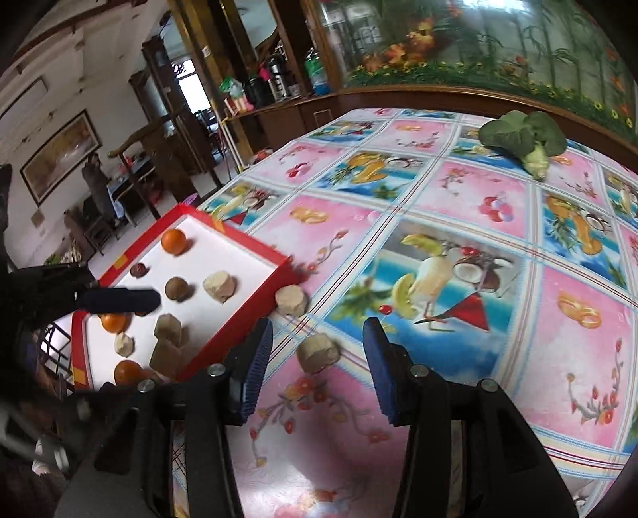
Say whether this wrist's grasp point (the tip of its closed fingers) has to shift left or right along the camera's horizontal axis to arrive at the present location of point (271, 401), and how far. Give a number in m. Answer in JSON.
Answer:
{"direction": "left", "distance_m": 0.030}

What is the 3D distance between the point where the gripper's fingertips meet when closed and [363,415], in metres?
0.059

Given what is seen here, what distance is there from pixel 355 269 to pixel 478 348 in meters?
0.116

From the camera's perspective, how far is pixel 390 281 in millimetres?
183

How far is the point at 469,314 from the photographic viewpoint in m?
0.142

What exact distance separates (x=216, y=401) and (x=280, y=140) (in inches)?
69.52

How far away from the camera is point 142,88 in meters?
2.778

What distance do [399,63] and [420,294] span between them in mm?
1289

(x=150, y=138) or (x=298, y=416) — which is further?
(x=150, y=138)

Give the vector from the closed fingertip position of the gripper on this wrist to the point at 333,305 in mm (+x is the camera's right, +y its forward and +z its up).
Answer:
(12, 54, 5)

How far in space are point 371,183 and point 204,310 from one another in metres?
0.235

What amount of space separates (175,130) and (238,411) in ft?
13.469

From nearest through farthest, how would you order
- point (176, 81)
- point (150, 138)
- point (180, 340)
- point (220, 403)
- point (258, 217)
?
1. point (220, 403)
2. point (180, 340)
3. point (258, 217)
4. point (150, 138)
5. point (176, 81)

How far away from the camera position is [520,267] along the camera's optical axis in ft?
0.485

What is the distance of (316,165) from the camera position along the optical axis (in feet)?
1.213

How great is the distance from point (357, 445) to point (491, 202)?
253mm

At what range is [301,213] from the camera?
282 mm

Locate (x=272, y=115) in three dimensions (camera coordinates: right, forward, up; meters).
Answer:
(-0.295, 1.414, 0.984)

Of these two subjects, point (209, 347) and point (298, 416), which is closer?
point (298, 416)

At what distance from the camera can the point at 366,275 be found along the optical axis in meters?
0.194

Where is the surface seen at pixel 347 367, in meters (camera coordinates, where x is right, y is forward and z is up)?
(0.020, 0.145, -0.067)

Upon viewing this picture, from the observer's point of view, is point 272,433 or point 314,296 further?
point 314,296

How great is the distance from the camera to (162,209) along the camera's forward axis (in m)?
2.857

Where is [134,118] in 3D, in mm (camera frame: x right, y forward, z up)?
(-3430, 3067, 2718)

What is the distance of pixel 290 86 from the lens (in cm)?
136.4

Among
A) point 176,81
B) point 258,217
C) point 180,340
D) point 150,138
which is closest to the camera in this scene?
point 180,340

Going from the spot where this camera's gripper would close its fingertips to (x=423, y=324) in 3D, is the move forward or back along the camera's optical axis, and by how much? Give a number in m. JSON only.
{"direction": "forward", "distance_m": 0.020}
